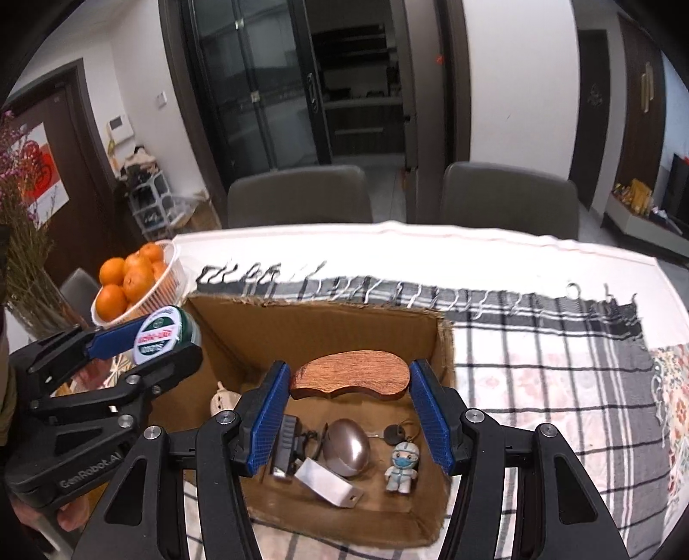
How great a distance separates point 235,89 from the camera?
1.059m

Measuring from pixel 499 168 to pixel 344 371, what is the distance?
23.37 inches

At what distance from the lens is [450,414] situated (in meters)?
0.078

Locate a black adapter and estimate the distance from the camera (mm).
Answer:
(284,447), 230 mm

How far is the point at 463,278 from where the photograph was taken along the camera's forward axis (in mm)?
403

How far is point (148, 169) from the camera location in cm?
122.1

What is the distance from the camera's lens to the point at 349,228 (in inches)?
21.44

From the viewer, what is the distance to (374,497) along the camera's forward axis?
0.673 ft

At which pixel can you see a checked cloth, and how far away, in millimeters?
(538, 344), 296 millimeters

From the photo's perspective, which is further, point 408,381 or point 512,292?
point 512,292

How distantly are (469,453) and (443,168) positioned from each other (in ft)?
5.255

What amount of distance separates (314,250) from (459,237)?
0.935 feet

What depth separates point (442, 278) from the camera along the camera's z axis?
0.408 meters

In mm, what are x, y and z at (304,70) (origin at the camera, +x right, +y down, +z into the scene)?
(-220, -1127, 955)

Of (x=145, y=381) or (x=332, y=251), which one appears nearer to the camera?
(x=145, y=381)

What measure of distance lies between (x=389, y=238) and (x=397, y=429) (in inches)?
14.11

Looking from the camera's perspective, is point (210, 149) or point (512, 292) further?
point (210, 149)

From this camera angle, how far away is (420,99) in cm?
108.7

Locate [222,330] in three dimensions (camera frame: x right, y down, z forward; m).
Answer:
(-0.132, 0.036, 0.254)
